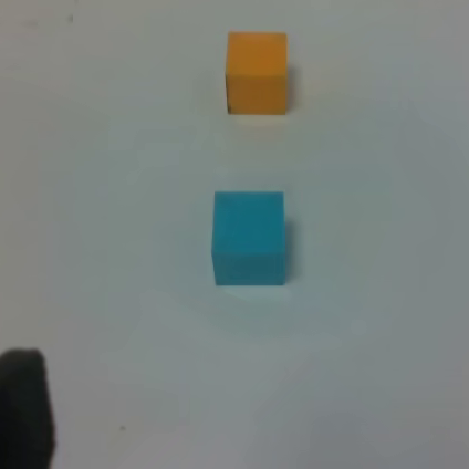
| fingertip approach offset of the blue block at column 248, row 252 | 9 in |
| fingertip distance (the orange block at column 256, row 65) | 14 in |
